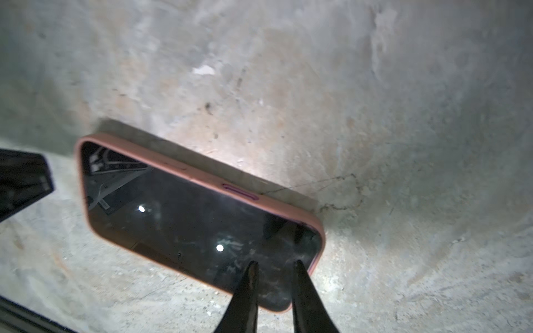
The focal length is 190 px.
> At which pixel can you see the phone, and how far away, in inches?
(187, 227), 4.6 inches
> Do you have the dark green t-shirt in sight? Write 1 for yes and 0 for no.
0
